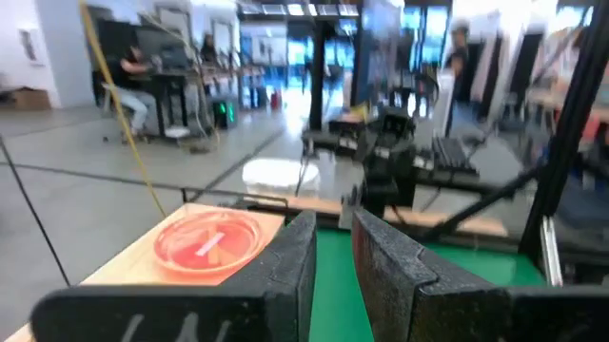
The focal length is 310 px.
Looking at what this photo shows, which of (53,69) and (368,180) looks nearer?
(368,180)

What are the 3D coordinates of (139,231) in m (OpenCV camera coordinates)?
(-1.100, 0.378, 2.008)

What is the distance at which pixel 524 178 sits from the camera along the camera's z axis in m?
0.645

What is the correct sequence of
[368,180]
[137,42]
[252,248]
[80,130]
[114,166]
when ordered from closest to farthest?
[252,248] < [368,180] < [114,166] < [137,42] < [80,130]

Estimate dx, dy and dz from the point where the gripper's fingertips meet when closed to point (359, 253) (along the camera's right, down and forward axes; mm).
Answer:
(6, 5, -16)

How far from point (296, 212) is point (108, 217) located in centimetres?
191.8

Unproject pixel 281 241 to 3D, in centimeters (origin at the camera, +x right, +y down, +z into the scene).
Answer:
(-0.7, 1.7, 7.9)

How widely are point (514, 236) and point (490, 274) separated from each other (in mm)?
188

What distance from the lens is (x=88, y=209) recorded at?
7.339ft

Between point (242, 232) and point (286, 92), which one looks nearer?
point (242, 232)

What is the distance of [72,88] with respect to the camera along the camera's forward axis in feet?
15.045

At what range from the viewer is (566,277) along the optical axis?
0.693m

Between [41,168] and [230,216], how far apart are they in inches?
133.40

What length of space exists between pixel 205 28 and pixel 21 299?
13.174 ft

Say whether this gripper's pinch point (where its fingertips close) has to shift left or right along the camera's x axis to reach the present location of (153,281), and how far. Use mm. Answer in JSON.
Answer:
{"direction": "left", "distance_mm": 203}

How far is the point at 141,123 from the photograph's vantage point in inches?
148.32

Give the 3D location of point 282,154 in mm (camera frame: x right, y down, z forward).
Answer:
(-279, -219, 3476)

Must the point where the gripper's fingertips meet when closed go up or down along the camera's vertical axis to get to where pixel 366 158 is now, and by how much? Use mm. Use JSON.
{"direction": "up", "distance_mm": 48}

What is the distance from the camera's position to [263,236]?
19.14 inches

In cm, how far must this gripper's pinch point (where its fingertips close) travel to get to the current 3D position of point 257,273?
5.1

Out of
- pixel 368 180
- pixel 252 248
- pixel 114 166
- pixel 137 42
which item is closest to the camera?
pixel 252 248

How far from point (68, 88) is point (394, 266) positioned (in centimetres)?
588.4

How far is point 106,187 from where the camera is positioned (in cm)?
258.9

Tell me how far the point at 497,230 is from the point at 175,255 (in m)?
0.758

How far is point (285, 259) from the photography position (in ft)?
0.227

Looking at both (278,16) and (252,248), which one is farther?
(278,16)

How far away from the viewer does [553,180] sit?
24.86 inches
